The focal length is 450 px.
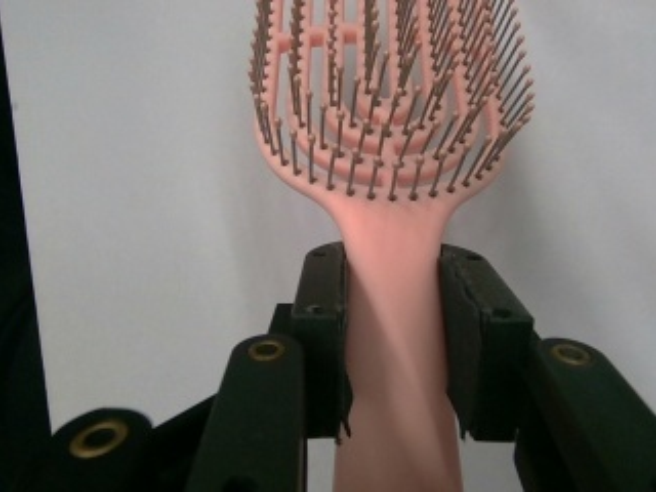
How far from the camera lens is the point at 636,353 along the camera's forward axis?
148mm

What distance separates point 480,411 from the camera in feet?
0.238

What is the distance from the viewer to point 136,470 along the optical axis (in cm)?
5.3

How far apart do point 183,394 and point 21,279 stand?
15.7cm

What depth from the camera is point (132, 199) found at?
179mm

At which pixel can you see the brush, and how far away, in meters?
(392, 154), 0.094 meters

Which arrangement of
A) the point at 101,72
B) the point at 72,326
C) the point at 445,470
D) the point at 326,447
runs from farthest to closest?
the point at 101,72, the point at 72,326, the point at 326,447, the point at 445,470

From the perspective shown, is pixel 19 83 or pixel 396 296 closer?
pixel 396 296

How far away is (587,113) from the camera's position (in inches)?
7.00

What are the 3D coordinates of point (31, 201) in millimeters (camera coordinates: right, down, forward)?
(-117, -17, 181)

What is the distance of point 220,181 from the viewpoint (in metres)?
0.179

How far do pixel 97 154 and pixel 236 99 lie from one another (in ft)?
0.201

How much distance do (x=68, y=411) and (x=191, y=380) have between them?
0.140 ft

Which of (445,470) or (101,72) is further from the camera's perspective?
(101,72)

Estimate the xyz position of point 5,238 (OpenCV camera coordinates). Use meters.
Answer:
(-0.182, -0.004, 0.258)

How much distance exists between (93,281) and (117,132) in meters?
0.064

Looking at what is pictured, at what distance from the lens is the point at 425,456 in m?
0.079

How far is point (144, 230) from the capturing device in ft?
0.571
